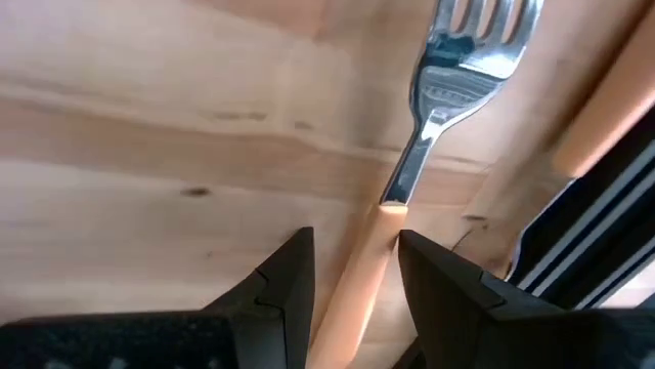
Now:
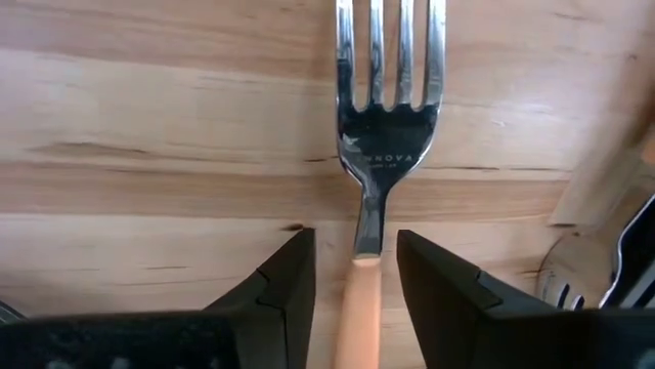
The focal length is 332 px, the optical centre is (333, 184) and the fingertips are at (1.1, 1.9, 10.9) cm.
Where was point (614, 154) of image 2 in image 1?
[529, 154]
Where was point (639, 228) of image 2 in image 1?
[538, 225]
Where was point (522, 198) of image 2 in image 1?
[445, 188]
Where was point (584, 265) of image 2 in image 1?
[488, 257]
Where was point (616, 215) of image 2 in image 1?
[520, 214]
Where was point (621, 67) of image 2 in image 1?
[552, 71]
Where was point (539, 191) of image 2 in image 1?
[462, 182]
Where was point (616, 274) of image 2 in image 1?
[513, 265]
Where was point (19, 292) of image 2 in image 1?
out of view
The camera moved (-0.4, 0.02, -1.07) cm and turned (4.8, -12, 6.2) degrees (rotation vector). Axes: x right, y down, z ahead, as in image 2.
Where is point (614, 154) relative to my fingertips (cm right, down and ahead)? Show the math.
Same point in image 1: (529, 154)
Lens distortion: small, but there's too little parallax to triangulate reliably
Depth ~ 10.9 cm
Right of the camera = (x - centre x) * depth / focal length = (614 - 333) * 10.9 / 332 = 9.2 cm
Down from the camera = (y - centre y) * depth / focal length = (154 - 184) * 10.9 / 332 = -1.0 cm
From the fingertips = (right, down, depth) - fingertips = (9.2, -1.0, 10.9) - (1.1, 1.9, 10.9) = (8.1, -2.9, 0.0) cm
Between the fingers? no
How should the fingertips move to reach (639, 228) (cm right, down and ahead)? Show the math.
Same point in image 1: (538, 225)
Lens distortion: small
With the camera's turn undone = (538, 225) rotated by (-4.8, 12, -6.2) degrees = (660, 233)
Disparity in x = 660 - 639 = 21 px
Pixels from centre = 660 - 333 = 327 px
Depth = (focal length * move right - pixels from centre * move ahead) / disparity = (332 * (-0.4) - 327 * (-1.07)) / 21 = (-132.8 - (-349.89)) / 21 = 217.09 / 21 = 10.3 cm
Right of the camera = (x - centre x) * depth / focal length = (639 - 333) * 10.3 / 332 = 9.5 cm
Down from the camera = (y - centre y) * depth / focal length = (228 - 184) * 10.3 / 332 = 1.4 cm
From the fingertips = (right, down, depth) - fingertips = (9.5, 1.4, 10.3) - (1.1, 1.9, 10.9) = (8.4, -0.5, -0.6) cm
Between the fingers? no
